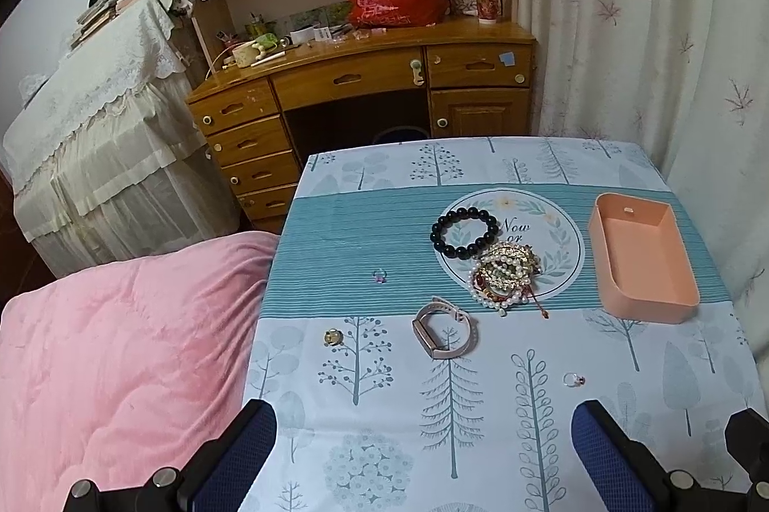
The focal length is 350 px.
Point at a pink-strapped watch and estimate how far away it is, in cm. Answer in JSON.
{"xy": [439, 304], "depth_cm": 40.2}
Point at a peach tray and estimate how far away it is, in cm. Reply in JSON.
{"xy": [645, 279], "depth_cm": 40.1}
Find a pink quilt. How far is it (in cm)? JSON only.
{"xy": [160, 366], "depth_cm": 54.5}
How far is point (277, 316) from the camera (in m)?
0.427
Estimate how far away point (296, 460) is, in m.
0.327
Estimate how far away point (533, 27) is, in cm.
80.8
